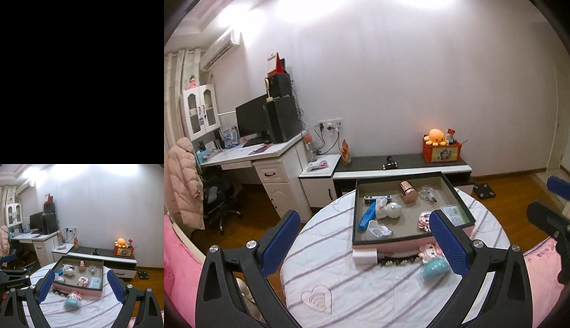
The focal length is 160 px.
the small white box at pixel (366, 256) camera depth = 11 in.
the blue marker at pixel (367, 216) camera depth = 15 in.
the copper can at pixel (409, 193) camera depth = 16 in.
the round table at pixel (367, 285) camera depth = 9 in.
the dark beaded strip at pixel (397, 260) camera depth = 11 in.
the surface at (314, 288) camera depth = 9 in.
